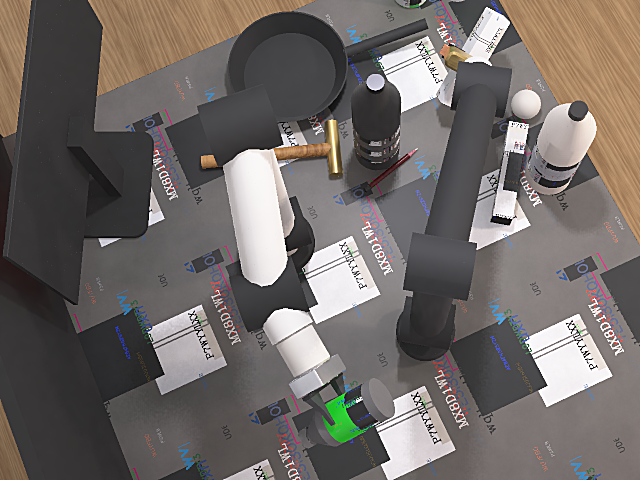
Q: Estimate depth: the bottle at column 560, row 147. Use metres.
A: 1.65 meters
Q: Please report the distance between the lens and the pan at column 299, row 61. Use metres.
A: 1.98 meters
Q: What's the camera depth reading for the spot at pixel column 121, row 306 in metres?
A: 1.87 meters
Q: How far from the camera would you say the monitor at column 69, row 154 is in metres?
A: 1.68 meters
Q: how far between the bottle at column 560, row 147 and the monitor at column 69, row 154
Use metres.
A: 0.84 meters
Q: Give the depth of the spot at pixel column 562, row 175 relative to the camera. Use metres.
A: 1.77 meters
